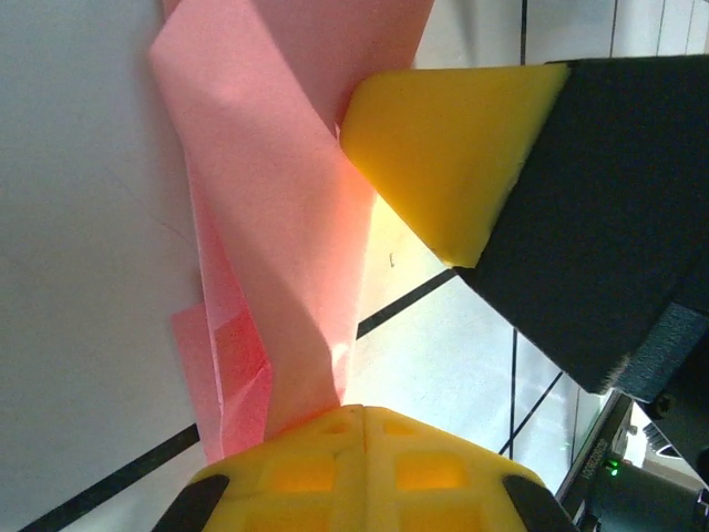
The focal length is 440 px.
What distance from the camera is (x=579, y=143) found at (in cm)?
6.2

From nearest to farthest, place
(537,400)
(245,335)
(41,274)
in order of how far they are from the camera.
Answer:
(41,274)
(245,335)
(537,400)

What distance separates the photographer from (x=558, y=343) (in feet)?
0.24

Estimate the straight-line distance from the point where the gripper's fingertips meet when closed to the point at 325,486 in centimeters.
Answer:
2.5

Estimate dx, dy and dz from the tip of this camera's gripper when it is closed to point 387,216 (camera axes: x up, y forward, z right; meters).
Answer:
(0.047, 0.013, 0.007)

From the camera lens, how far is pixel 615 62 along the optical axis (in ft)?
0.19

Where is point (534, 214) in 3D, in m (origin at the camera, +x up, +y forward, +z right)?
(0.008, 0.067, 0.028)

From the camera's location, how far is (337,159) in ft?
0.28

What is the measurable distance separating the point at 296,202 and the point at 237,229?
1.2 centimetres

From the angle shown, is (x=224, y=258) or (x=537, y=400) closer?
(x=224, y=258)

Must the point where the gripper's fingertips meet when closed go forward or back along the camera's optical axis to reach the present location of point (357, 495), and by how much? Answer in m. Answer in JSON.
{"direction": "back", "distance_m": 0.034}

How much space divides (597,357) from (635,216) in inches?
0.94

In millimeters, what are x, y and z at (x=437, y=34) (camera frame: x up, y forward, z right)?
(58, 109, 21)

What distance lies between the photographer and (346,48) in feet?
0.28

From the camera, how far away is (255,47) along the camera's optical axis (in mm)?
73

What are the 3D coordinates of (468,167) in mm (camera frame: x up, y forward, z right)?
(16, 69, 18)

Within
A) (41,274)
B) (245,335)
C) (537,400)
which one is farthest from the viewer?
(537,400)

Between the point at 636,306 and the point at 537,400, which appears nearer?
the point at 636,306

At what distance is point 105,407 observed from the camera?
66 mm

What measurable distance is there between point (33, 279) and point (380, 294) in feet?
0.24

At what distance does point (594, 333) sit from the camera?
70 mm

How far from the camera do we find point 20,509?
6.1 cm

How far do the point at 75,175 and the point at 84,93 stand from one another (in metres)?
0.01

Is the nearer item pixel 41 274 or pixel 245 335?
pixel 41 274

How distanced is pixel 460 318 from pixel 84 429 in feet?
0.36

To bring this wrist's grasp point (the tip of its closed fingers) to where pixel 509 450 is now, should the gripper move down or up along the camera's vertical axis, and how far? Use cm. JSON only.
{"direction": "down", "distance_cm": 5.1}
